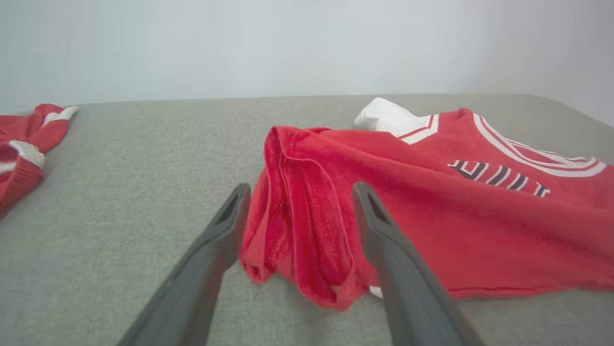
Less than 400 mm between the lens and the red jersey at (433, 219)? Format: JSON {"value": true}
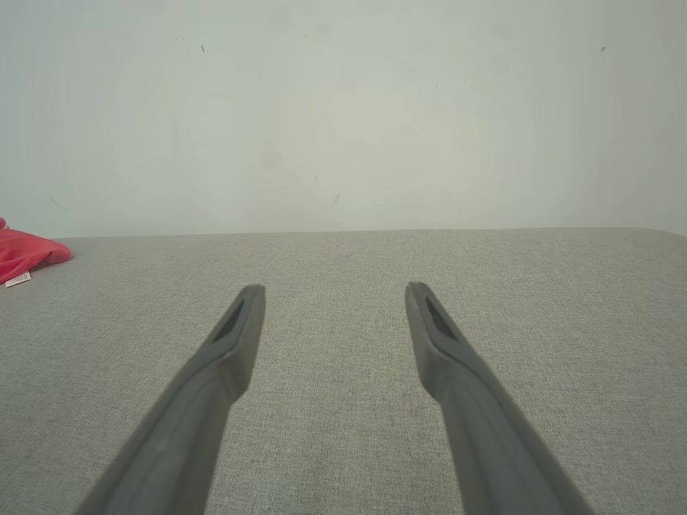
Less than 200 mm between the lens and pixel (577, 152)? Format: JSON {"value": false}
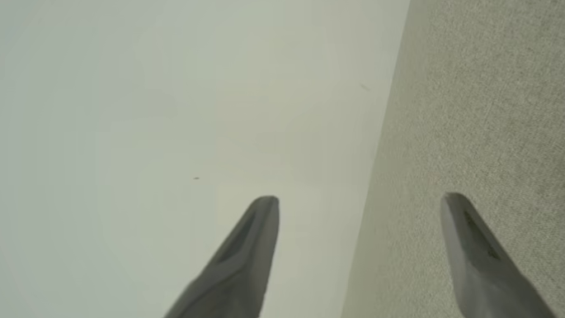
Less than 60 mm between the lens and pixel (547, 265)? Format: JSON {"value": false}
